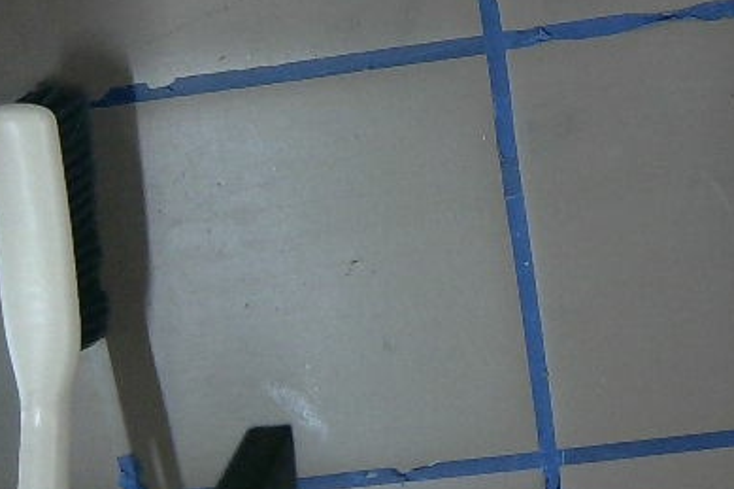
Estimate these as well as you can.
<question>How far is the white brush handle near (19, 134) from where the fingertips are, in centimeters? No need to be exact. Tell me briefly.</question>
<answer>Approximately 36 centimetres.</answer>
